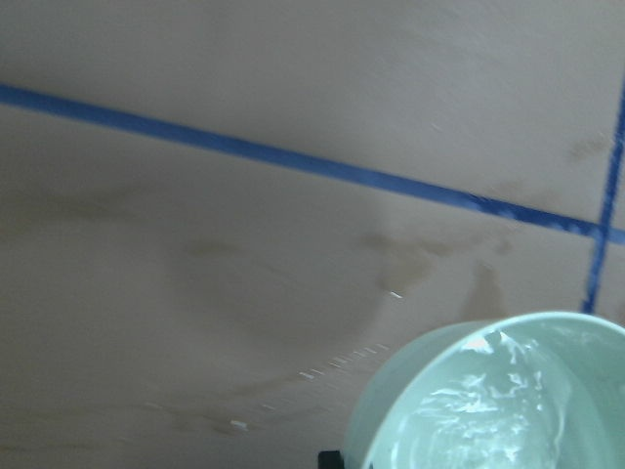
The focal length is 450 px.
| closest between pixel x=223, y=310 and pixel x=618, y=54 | pixel x=223, y=310 |
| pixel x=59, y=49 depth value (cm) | 23.2 |
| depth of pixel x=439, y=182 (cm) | 27.6 |
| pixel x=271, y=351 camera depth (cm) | 25.8 |
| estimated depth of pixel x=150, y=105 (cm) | 24.1 |
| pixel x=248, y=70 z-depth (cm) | 25.1 |
